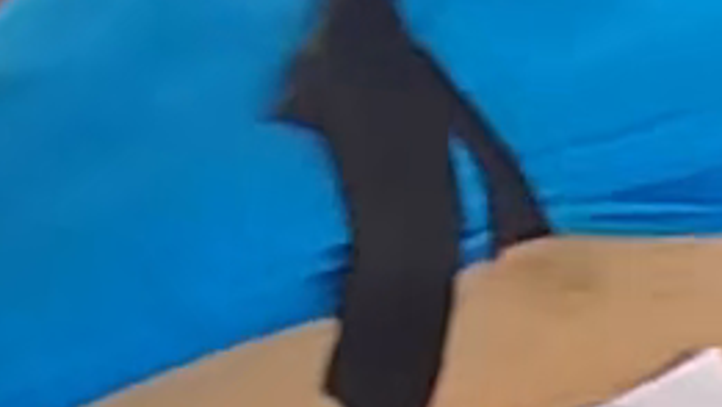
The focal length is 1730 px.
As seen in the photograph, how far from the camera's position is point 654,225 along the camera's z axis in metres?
0.70

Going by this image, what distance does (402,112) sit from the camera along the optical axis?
0.67m

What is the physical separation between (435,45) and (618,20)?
0.08 meters

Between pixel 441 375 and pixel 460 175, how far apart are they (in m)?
0.08

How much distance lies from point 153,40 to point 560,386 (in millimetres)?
218

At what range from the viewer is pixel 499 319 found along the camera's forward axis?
28.05 inches

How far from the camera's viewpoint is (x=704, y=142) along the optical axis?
688mm

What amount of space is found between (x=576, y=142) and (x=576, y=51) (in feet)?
0.12

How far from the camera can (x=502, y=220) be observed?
2.254 ft

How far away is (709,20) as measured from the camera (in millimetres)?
690

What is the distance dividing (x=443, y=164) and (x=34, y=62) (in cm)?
17.2

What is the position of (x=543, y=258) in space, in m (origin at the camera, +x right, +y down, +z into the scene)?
(0.077, 0.023, 0.731)

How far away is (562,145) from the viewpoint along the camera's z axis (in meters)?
0.68

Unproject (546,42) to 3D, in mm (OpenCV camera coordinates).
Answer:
(74, -65, 692)

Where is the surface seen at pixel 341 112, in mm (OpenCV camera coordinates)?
(-7, -35, 667)

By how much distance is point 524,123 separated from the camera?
681 mm

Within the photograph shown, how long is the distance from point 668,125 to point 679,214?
0.129 feet

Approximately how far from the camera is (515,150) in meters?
0.68
